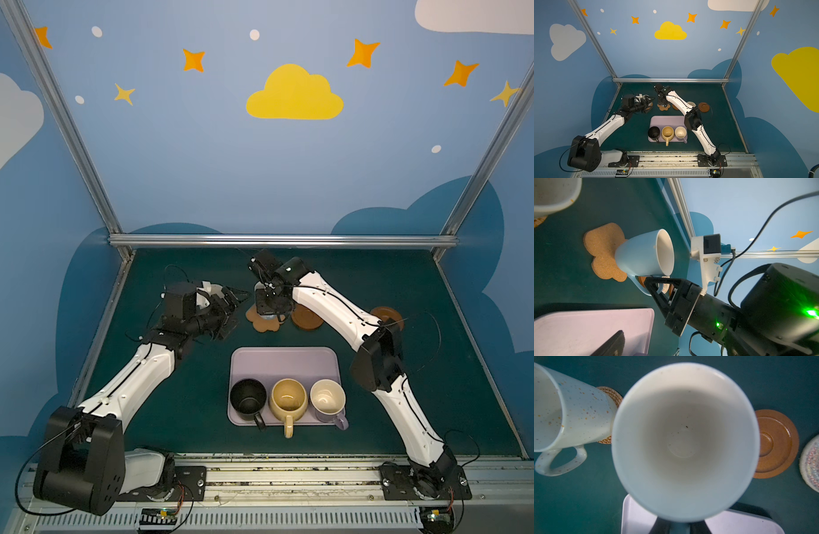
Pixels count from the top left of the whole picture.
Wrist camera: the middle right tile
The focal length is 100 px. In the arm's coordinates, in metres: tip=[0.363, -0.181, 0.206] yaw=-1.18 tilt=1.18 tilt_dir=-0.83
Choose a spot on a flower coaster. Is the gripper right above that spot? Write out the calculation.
Flower coaster: pixel (603, 244)
Going straight down, the gripper lands at: (570, 301)
Offset right in the picture ≈ 0.057 m
Offset up in the picture ≈ 0.094 m
Picture right, in the arm's axes = (cos(yaw), sin(yaw)) = (cos(-1.18), sin(-1.18)) = (0.381, -0.925)
Picture up, in the arm's axes = (-sin(yaw), cos(yaw)) = (0.925, 0.381)
Move = offset right × picture right + offset up × picture up = 0.057 × (0.381, -0.925) + 0.094 × (0.925, 0.381) = (0.109, -0.017) m
Target = tip + move = (0.363, -0.181) + (0.109, -0.017) = (0.472, -0.198) m
Distance to move = √(0.109² + (-0.017)²) = 0.110 m
Lined up (within 0.02 m)? 0.110 ≥ 0.02, so no
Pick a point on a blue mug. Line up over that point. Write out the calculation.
Blue mug: pixel (642, 253)
Going straight down, the gripper lands at: (570, 301)
Offset right in the picture ≈ 0.053 m
Offset up in the picture ≈ 0.074 m
Picture right, in the arm's axes = (cos(yaw), sin(yaw)) = (cos(-1.18), sin(-1.18)) = (0.381, -0.925)
Picture up, in the arm's axes = (-sin(yaw), cos(yaw)) = (0.925, 0.381)
Move = offset right × picture right + offset up × picture up = 0.053 × (0.381, -0.925) + 0.074 × (0.925, 0.381) = (0.089, -0.021) m
Target = tip + move = (0.363, -0.181) + (0.089, -0.021) = (0.452, -0.202) m
Distance to move = √(0.089² + (-0.021)²) = 0.091 m
Lined up already (within 0.02 m)? 0.091 ≥ 0.02, so no
